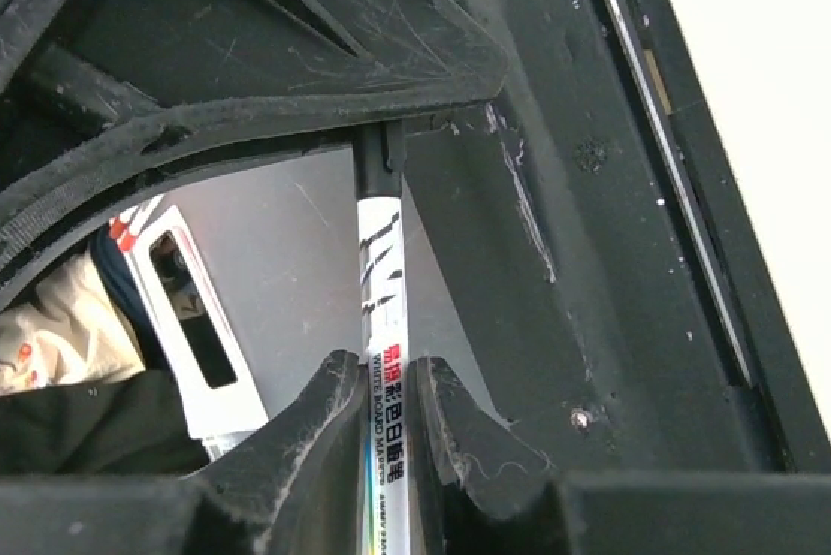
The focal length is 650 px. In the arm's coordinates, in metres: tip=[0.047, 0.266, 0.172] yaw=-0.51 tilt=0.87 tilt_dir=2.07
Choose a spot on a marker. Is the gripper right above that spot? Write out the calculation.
Marker: pixel (380, 139)
Spot straight below the gripper: (685, 202)
Offset right in the image ≈ -0.012 m
Offset up in the image ≈ 0.047 m
Image right, in the arm's axes = (cos(yaw), sin(yaw)) = (cos(-0.51), sin(-0.51)) = (0.873, -0.488)
Image up, in the arm's axes = (-sin(yaw), cos(yaw)) = (0.488, 0.873)
Move = offset right × image right + offset up × image up = -0.012 × (0.873, -0.488) + 0.047 × (0.488, 0.873) = (0.012, 0.047) m
Goal = tip + move = (0.047, 0.266) + (0.012, 0.047) = (0.059, 0.313) m
Distance to move = √(0.012² + 0.047²) = 0.049 m
Lined up (within 0.02 m)? 0.049 ≥ 0.02, so no
